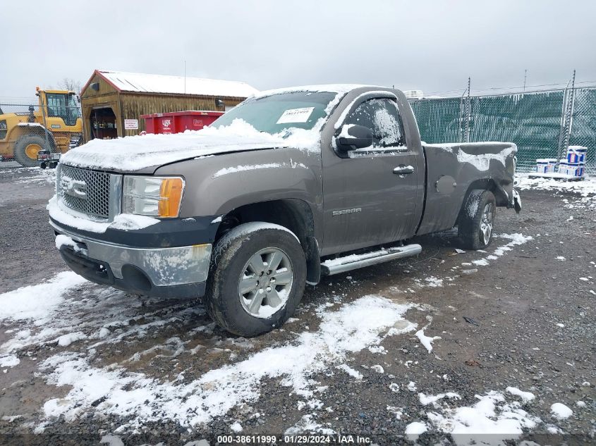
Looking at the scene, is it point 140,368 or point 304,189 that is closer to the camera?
point 140,368

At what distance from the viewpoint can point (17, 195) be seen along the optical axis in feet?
37.1

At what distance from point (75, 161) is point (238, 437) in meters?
2.35

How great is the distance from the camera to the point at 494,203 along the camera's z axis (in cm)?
602

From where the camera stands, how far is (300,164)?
3531mm

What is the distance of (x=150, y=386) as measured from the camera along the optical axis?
274cm

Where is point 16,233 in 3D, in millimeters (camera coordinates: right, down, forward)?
(-4278, 161, 6902)

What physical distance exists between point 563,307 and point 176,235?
11.2 feet

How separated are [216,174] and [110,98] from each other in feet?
60.7

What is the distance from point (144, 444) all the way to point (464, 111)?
50.3ft

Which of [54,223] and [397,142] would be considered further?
[397,142]

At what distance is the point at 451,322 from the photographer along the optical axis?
371 cm

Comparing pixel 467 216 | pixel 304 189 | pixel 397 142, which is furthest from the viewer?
pixel 467 216

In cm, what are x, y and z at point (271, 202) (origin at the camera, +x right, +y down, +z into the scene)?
(-21, -16, 363)

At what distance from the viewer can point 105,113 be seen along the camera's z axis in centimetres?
2233

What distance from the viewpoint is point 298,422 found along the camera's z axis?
7.97 ft

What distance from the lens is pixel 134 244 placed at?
2.90 metres

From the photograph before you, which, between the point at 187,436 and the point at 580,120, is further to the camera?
the point at 580,120

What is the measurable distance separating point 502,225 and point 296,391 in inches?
243

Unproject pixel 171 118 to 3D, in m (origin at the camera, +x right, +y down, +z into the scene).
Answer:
(-3.51, -2.90, 12.62)

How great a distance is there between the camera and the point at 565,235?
6.78m

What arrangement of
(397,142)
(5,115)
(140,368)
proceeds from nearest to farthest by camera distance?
1. (140,368)
2. (397,142)
3. (5,115)

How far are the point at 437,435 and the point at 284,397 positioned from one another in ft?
2.81
